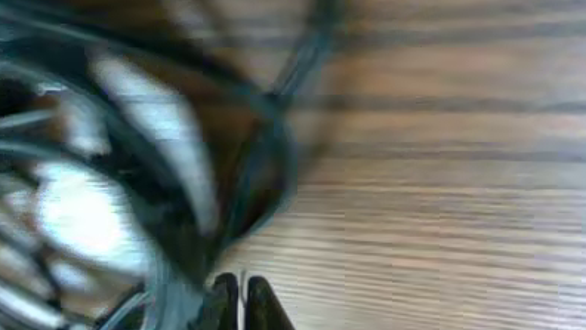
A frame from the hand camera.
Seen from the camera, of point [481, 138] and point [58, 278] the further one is point [58, 278].
